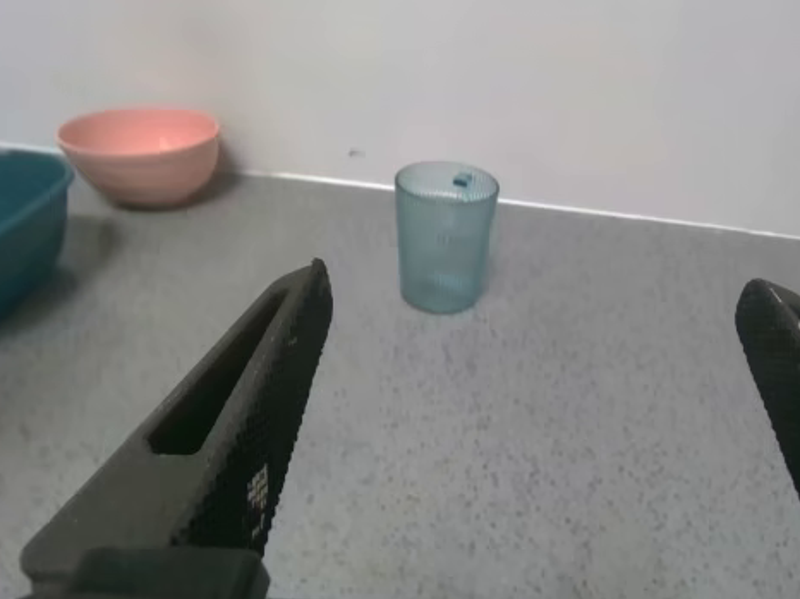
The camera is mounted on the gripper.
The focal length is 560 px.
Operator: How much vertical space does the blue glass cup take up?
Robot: about 111 mm
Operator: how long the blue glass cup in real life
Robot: about 133 mm
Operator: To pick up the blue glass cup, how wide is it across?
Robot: about 72 mm
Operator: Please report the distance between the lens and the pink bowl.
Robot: about 518 mm
